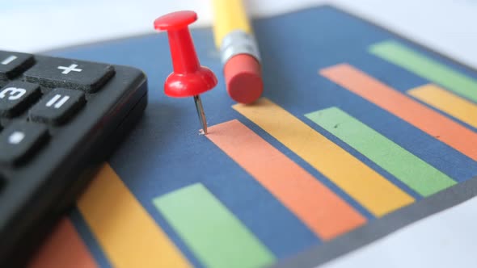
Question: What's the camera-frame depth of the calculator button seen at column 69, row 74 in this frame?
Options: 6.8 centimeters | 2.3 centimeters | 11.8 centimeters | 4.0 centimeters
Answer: 11.8 centimeters

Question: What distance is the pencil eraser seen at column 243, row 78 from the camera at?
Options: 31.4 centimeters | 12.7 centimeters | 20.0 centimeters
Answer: 12.7 centimeters

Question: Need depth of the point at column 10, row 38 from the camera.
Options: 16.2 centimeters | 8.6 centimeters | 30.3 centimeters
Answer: 16.2 centimeters

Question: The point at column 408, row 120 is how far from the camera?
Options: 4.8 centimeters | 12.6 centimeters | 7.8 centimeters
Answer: 12.6 centimeters

